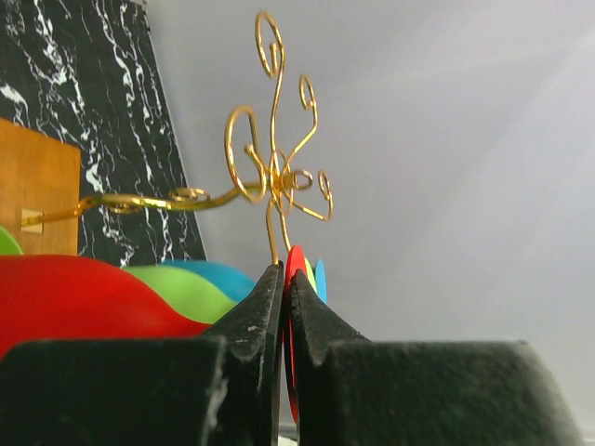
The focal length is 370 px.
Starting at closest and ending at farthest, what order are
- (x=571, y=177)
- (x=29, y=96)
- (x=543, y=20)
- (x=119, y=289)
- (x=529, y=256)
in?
(x=119, y=289) < (x=29, y=96) < (x=543, y=20) < (x=571, y=177) < (x=529, y=256)

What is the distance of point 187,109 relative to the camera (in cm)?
75.6

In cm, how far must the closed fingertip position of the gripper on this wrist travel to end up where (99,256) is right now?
45.3

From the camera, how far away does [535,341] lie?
2.355 ft

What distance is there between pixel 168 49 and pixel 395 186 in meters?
0.530

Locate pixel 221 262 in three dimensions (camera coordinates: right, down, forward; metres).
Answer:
(-0.159, 0.085, 0.839)

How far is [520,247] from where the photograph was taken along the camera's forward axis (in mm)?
662

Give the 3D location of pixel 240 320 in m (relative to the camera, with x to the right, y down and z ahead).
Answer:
(-0.012, 0.022, 0.087)

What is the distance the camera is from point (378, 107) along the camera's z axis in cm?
66.6

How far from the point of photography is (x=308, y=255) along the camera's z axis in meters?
0.778

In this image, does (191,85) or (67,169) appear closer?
(67,169)

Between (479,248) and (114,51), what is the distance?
28.65 inches

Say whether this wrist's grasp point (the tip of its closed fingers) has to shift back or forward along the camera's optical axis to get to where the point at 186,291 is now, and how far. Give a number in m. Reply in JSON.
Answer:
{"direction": "forward", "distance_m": 0.116}

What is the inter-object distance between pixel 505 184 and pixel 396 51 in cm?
30.2

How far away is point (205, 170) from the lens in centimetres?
78.4

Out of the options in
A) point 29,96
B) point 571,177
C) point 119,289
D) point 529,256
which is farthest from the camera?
point 529,256

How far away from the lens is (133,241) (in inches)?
22.96

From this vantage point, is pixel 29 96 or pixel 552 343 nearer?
pixel 29 96

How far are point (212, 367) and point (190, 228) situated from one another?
2.426 ft

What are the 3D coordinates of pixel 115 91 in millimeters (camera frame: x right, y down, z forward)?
(-282, -216, 581)

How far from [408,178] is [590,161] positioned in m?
0.286

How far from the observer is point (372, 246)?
73.5 cm

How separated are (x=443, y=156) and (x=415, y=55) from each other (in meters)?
0.184

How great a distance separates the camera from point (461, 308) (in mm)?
732

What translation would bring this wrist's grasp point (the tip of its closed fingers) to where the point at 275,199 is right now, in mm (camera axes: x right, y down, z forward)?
(-11, -41, 164)

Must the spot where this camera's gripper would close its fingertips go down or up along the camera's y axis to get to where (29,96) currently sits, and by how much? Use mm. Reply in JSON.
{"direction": "up", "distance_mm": 177}

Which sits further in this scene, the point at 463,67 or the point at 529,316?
the point at 529,316
